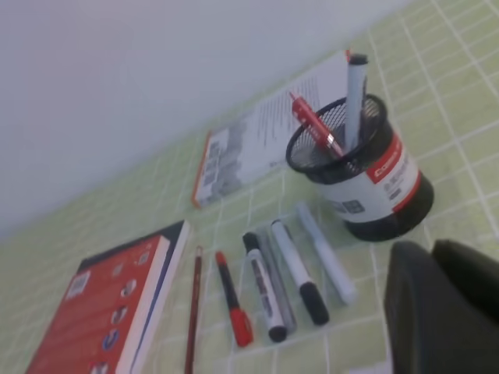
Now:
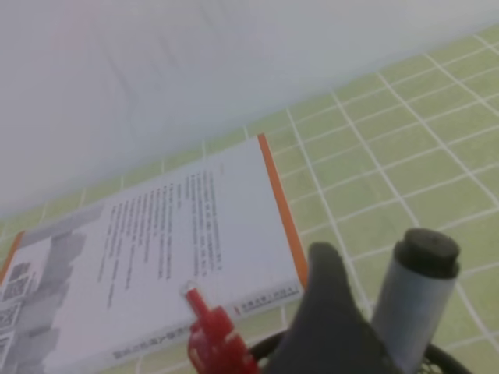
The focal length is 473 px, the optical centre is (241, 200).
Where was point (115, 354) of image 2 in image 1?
[270, 164]
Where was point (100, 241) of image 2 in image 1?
[255, 122]
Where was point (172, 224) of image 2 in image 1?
hidden
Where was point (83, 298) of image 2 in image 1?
[250, 148]
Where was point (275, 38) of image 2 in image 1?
out of view
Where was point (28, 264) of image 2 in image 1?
[218, 142]
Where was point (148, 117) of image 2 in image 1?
[277, 47]
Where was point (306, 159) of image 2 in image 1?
[375, 55]
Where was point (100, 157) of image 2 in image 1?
[249, 79]
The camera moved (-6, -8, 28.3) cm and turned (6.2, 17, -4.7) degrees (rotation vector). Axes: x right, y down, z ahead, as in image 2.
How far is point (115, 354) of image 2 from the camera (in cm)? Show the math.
In image 1: (270, 164)
Lens distortion: small
Without the rotation = (270, 164) rotated by (-6.2, -17, 4.7) degrees = (128, 212)
Shift in y = 212 - 354 = -142 px
Pixels from centre = 212 - 200 = 12 px
Depth = (focal length * move down - pixels from centre * move ahead) / shift = (473 * (-8) - 12 * 28.3) / (-142) = (-3784 - 339.6) / (-142) = -4123.6 / (-142) = 29.0 cm
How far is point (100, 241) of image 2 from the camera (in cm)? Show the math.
In image 1: (255, 122)
Lens distortion: small
Without the rotation = (255, 122) rotated by (-6.2, -17, 4.7) degrees = (117, 168)
Shift in y = 168 - 241 = -73 px
Pixels from centre = 168 - 200 = -32 px
Depth = (focal length * move down - pixels from centre * move ahead) / shift = (473 * (-8) - (-32) * 28.3) / (-73) = (-3784 - (-905.6)) / (-73) = -2878.4 / (-73) = 39.4 cm
